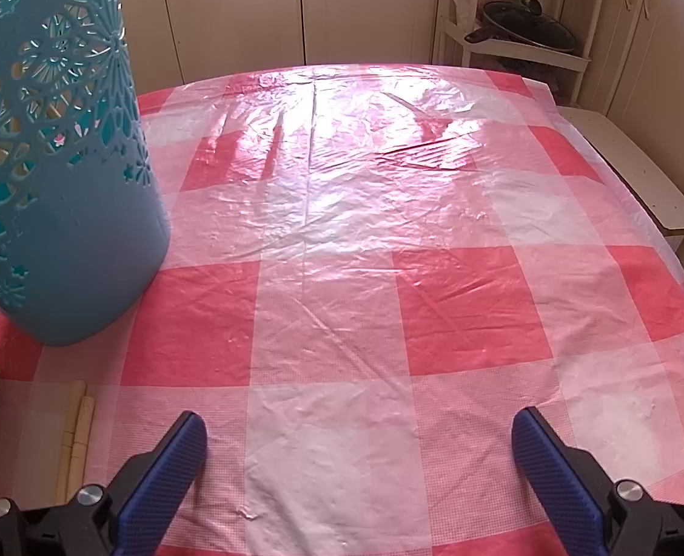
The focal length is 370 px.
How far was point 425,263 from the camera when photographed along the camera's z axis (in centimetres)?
15.0

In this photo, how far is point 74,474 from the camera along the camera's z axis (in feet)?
0.315

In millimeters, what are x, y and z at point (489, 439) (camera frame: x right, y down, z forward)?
(46, 50, 103)

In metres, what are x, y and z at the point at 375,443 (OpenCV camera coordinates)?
(0.010, 0.050, 0.106)

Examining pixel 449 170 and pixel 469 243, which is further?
pixel 449 170

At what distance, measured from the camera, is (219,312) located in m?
0.140

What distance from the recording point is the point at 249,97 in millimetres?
256

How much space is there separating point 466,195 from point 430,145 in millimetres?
47

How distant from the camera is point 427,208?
0.560ft

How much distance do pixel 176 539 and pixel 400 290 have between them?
0.120 m

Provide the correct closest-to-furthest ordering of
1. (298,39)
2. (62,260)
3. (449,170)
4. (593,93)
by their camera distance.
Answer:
(62,260)
(449,170)
(593,93)
(298,39)

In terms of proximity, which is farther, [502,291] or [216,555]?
[502,291]

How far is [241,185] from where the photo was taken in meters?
0.188

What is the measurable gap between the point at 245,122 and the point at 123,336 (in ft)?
0.533

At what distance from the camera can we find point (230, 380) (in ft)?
0.399

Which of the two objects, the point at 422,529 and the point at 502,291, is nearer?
the point at 422,529

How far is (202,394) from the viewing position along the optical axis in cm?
11.9

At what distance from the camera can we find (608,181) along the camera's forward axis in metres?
0.190

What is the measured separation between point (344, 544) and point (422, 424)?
0.148 feet

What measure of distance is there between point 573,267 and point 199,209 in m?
0.182

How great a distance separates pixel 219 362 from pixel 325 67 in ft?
0.860

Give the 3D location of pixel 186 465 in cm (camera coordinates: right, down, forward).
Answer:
(-4.5, 5.2, 8.9)

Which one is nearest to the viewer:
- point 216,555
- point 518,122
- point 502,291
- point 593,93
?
point 216,555
